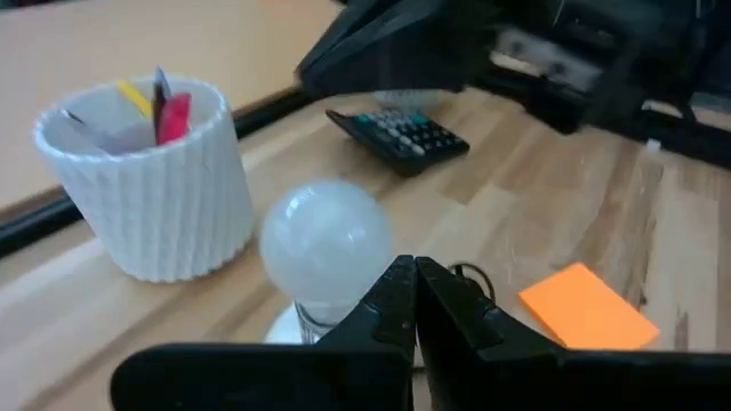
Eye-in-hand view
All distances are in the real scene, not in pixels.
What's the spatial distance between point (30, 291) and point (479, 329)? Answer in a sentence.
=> The segment joining point (30, 291) and point (479, 329) has a length of 13.7 inches.
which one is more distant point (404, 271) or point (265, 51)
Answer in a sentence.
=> Of point (404, 271) and point (265, 51), the more remote from the camera is point (265, 51).
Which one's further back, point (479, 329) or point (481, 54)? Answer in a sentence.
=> Between point (479, 329) and point (481, 54), the one lying at greater depth is point (481, 54).
